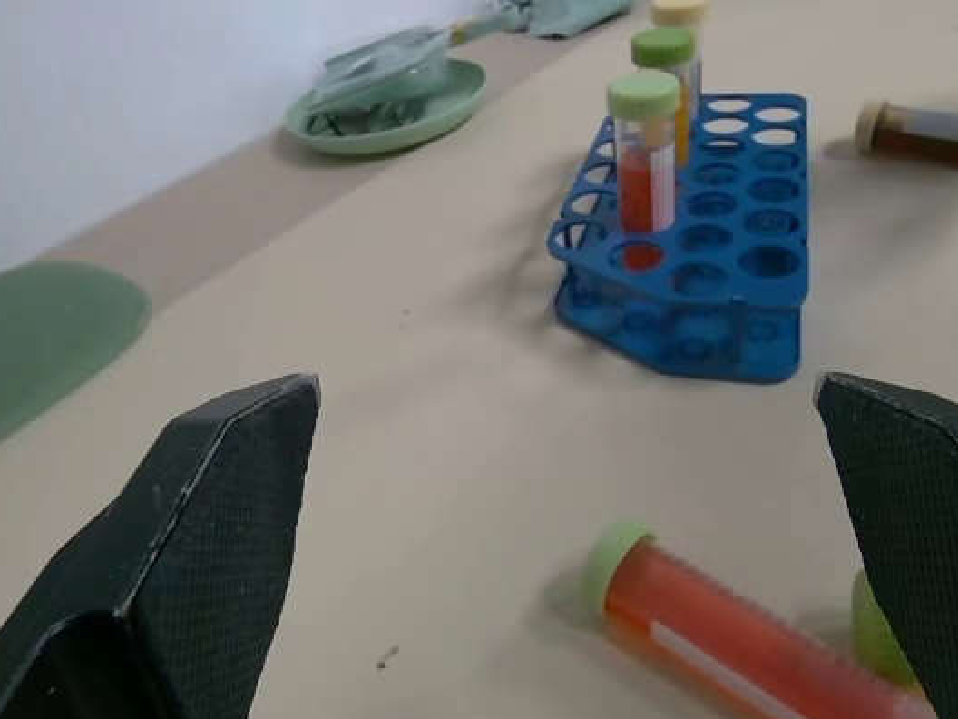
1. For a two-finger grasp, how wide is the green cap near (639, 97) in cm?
Around 3.3 cm.
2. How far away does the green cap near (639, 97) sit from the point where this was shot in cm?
Around 32.4 cm.
